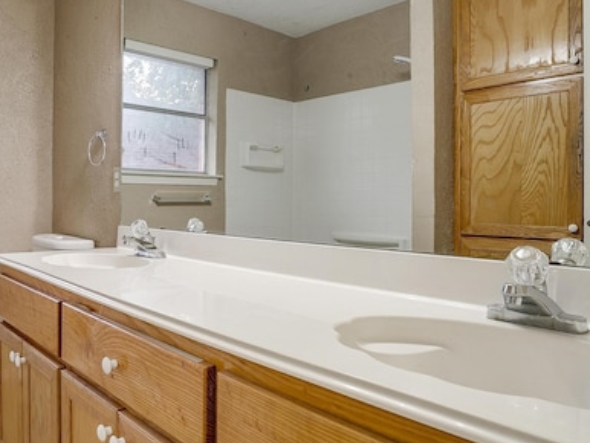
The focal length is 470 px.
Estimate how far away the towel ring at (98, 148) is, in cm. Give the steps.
Endpoints: (97, 130), (97, 166)
Real size ≈ 17.9 cm
Size in pixels = 166 - 130 = 36 px
Distance = focal length * real size / size in pixels = 470 * 17.9 / 36 = 233.7 cm
